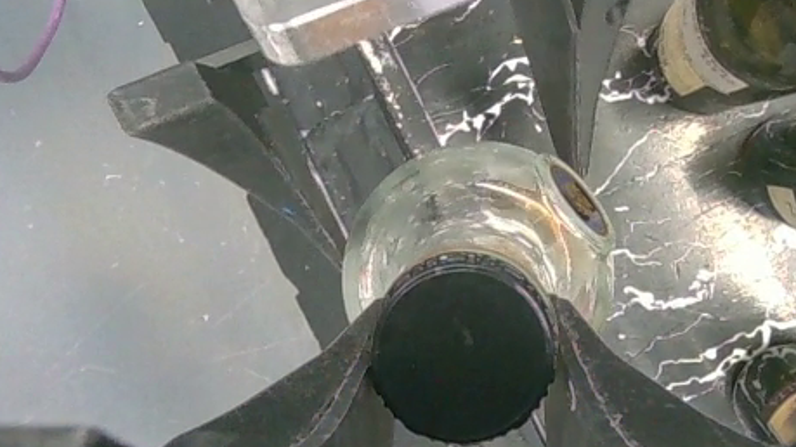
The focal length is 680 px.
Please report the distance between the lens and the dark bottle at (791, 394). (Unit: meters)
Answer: 0.368 m
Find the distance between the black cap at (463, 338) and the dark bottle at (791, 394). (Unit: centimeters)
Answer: 31.7 cm
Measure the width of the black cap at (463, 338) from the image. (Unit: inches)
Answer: 1.2 in
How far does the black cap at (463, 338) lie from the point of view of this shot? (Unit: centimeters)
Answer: 11.3 cm
